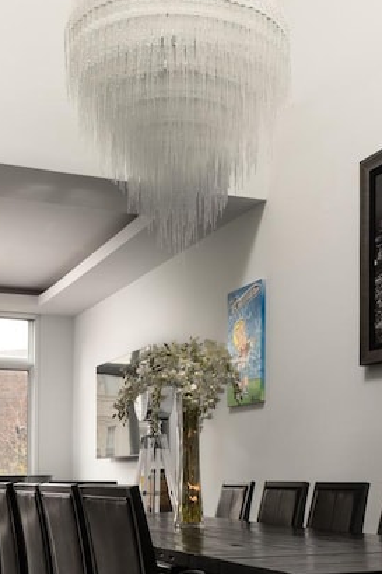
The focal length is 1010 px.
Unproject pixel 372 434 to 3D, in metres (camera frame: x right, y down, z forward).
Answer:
(1.06, 0.86, 5.81)

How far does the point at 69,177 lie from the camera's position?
23.0 feet

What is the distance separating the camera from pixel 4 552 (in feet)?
15.6

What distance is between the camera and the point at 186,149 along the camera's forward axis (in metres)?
4.96

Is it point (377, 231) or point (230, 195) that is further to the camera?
point (230, 195)

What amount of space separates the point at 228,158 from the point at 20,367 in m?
8.87

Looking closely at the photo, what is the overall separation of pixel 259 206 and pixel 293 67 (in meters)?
1.04

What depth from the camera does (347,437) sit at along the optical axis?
609 centimetres

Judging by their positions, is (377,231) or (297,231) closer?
(377,231)

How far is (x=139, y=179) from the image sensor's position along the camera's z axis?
17.3 feet

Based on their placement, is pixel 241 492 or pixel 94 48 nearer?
pixel 94 48

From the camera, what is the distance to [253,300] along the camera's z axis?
24.5 feet

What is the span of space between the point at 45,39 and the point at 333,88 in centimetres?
203

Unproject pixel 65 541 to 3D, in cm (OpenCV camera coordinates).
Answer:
(-42, 85, 340)

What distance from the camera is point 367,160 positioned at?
19.5 feet

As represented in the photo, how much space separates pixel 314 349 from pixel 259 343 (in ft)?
2.70

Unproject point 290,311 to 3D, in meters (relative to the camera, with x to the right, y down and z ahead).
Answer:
(0.69, 0.17, 6.92)

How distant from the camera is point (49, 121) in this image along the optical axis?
6946mm

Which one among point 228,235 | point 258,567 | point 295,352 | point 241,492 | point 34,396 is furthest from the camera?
point 34,396

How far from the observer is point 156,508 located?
5.26 m

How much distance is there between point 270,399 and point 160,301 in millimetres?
2817

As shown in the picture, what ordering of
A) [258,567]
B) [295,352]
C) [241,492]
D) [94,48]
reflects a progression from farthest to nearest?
[295,352] > [241,492] > [94,48] > [258,567]

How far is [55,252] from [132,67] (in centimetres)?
667
